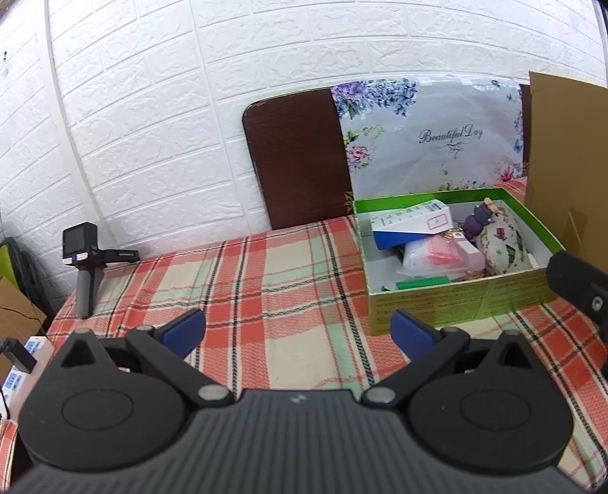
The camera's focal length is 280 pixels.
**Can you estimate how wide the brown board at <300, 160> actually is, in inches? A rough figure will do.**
Approximately 7 inches.

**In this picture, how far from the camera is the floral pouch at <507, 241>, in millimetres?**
285 millimetres from the camera.

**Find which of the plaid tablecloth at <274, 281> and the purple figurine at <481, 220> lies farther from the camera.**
Farther: the plaid tablecloth

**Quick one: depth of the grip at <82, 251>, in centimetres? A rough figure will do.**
The depth is 42 centimetres.

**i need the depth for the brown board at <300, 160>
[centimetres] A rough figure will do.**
Approximately 50 centimetres.

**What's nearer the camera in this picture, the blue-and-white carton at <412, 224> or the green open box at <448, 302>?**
The green open box is the nearer one.

